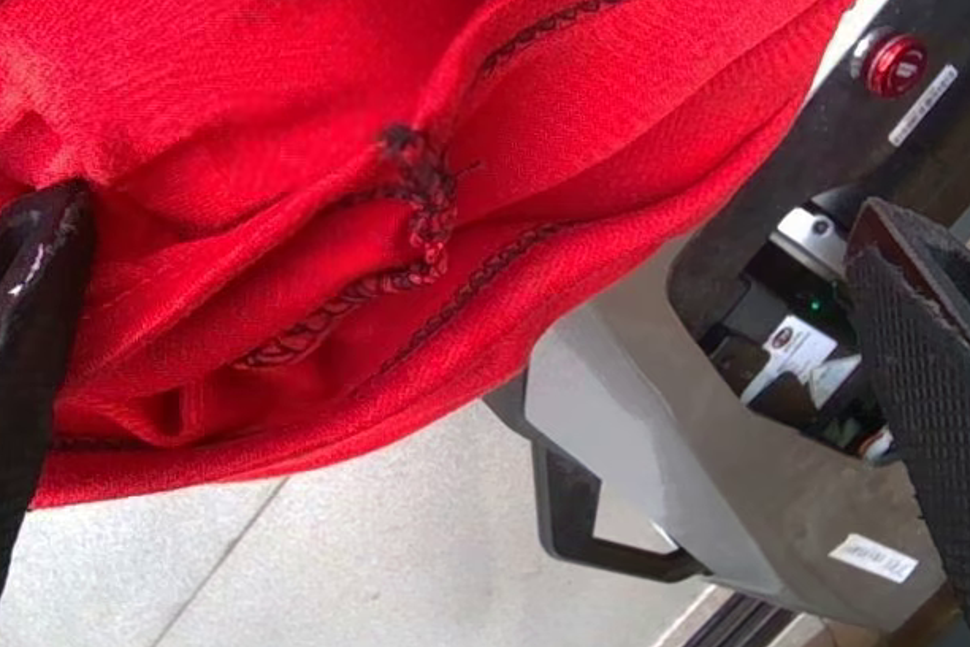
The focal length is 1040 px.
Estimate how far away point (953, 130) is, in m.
0.51
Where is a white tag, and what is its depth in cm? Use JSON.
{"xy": [942, 83], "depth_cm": 44.0}
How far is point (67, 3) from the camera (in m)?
0.10
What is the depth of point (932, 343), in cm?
9.9
